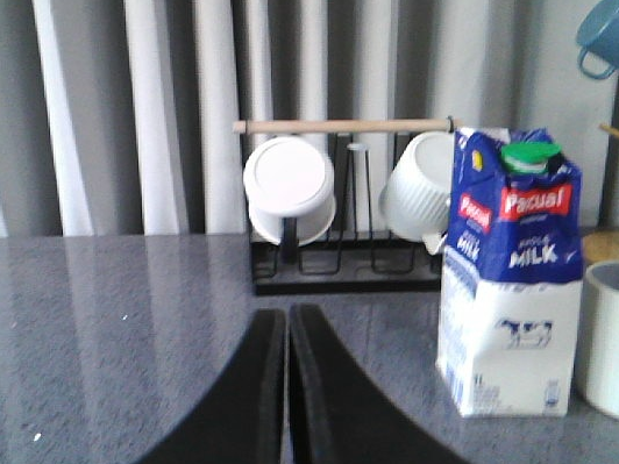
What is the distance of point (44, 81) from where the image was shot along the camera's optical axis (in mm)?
727

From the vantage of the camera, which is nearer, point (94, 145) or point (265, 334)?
point (265, 334)

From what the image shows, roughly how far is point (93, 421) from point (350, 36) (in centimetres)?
52.8

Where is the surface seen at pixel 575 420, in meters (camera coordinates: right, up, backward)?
(0.184, -0.130, -0.410)

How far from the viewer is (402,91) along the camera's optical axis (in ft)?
2.53

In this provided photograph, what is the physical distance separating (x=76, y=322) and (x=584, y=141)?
66.5cm

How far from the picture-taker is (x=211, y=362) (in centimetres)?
47.5

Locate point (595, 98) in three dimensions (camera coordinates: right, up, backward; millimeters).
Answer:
(372, 175, -750)

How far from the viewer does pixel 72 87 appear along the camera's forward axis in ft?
2.25

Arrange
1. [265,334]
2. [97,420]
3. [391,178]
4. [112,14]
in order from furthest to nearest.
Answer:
[112,14] → [391,178] → [97,420] → [265,334]

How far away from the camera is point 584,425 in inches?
15.95

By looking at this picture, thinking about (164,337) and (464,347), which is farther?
(164,337)

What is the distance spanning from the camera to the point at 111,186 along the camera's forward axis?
2.474ft

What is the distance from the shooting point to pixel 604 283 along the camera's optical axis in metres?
0.43

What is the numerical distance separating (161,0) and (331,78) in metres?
0.23

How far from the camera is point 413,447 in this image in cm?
6.9

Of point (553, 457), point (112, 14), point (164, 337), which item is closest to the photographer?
point (553, 457)

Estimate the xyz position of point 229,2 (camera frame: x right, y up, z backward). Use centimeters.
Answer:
(-9.4, 27.1, -66.3)

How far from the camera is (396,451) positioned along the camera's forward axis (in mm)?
68

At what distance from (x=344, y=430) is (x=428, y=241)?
0.53 meters

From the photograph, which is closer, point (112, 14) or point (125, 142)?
point (112, 14)

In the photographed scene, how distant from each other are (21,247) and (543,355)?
2.017 ft

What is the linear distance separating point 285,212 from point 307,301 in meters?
0.11
